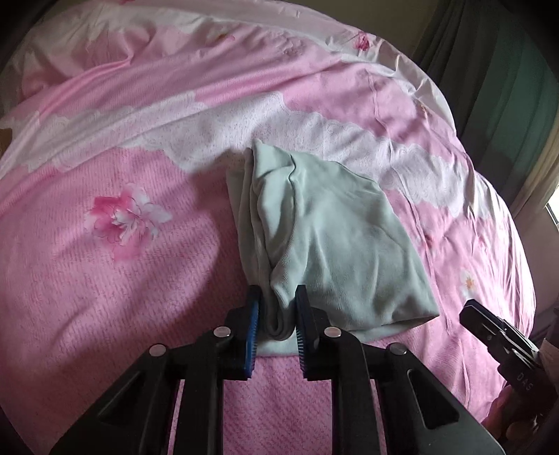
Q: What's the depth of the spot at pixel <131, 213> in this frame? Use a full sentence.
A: Relative to the camera, the spot at pixel <131, 213> sits at a depth of 13.8 centimetres.
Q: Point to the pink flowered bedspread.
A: <122, 280>
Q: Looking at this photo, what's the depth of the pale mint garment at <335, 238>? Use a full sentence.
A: In camera coordinates, the pale mint garment at <335, 238> has a depth of 14.6 centimetres.
